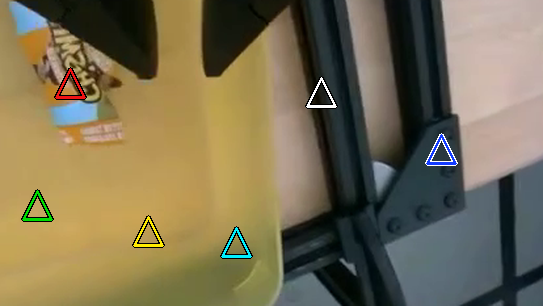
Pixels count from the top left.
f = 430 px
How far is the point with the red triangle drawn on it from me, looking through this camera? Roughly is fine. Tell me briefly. Depth: 165 millimeters.
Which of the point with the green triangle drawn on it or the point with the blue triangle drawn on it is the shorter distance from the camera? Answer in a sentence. The point with the green triangle drawn on it is the nearer one.
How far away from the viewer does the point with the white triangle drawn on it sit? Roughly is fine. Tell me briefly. About 205 millimeters.
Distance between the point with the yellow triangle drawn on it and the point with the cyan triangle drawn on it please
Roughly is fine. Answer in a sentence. They're about 47 millimeters apart.
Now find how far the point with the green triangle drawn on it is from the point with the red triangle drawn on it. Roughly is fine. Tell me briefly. About 72 millimeters.
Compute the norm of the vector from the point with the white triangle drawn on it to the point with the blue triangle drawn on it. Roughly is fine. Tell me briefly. About 87 millimeters, straight-line.
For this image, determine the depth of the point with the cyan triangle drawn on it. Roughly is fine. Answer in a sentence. It's roughly 216 millimeters from the lens.
